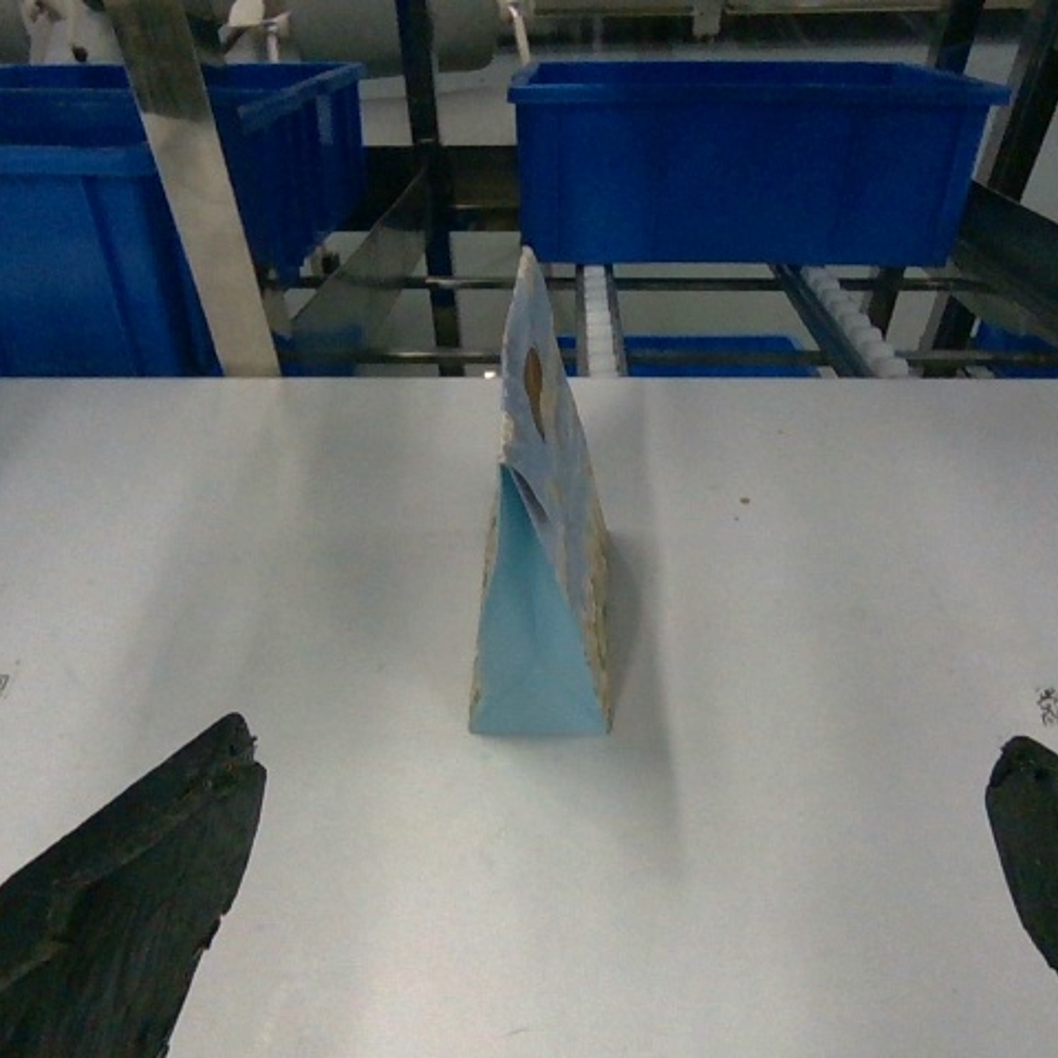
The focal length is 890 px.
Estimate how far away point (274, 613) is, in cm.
41.4
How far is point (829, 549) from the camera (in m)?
0.434
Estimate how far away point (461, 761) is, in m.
0.352
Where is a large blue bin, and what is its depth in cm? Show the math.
Location: (662, 181)
Edge pixels: (521, 163), (973, 163)
Size in the image = 973 - 521 = 452 px
Real size: about 43.1 cm
Distance from the camera = focal length * real size / size in the image = 890 * 43.1 / 452 = 84.9 cm
